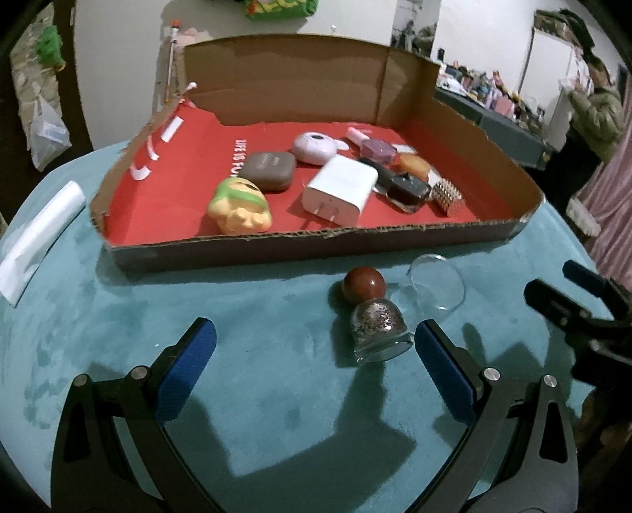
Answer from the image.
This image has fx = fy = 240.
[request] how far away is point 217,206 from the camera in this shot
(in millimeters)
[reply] 143 millimeters
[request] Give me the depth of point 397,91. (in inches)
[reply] 11.7 inches
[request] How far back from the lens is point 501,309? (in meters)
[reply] 0.150 meters
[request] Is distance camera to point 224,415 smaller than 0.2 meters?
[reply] yes
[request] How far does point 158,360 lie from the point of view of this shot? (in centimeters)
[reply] 6.8 centimeters
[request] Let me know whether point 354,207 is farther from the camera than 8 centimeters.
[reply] yes
